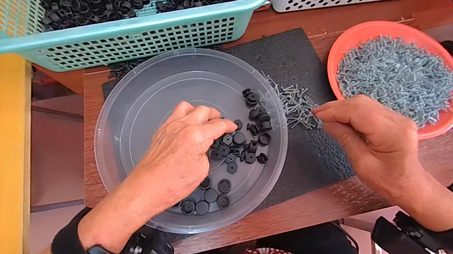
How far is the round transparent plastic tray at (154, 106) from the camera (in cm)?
29.3
